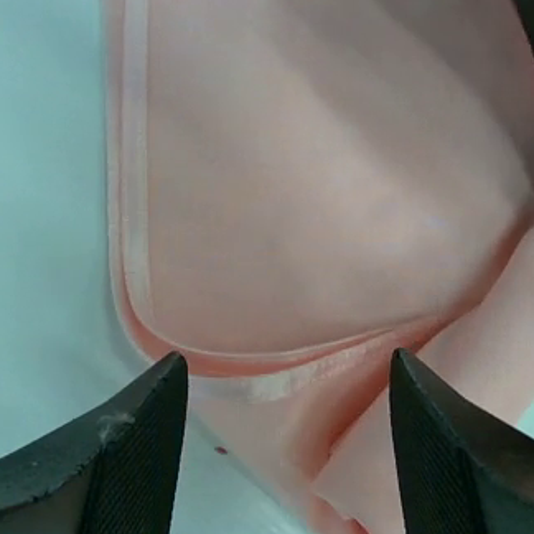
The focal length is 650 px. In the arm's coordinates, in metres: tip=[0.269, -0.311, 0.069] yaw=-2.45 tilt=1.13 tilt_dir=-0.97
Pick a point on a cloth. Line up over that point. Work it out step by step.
Cloth: at (330, 175)
Going straight down, the gripper lands at: (249, 387)
Offset right in the picture ≈ 0.027 m
Offset up in the picture ≈ 0.074 m
Picture right, in the arm's axes = (cos(yaw), sin(yaw)) = (cos(-2.45), sin(-2.45)) = (-0.770, -0.638)
Picture up, in the arm's axes = (-sin(yaw), cos(yaw)) = (0.638, -0.770)
Move = offset right * picture right + offset up * picture up = 0.027 * (-0.770, -0.638) + 0.074 * (0.638, -0.770) = (0.026, -0.074) m
Goal = tip + move = (0.269, -0.311) + (0.026, -0.074) = (0.295, -0.385) m
Distance to move = sqrt(0.026^2 + (-0.074)^2) = 0.078 m
Lined up to begin with (within 0.02 m)? 0.078 >= 0.02, so no
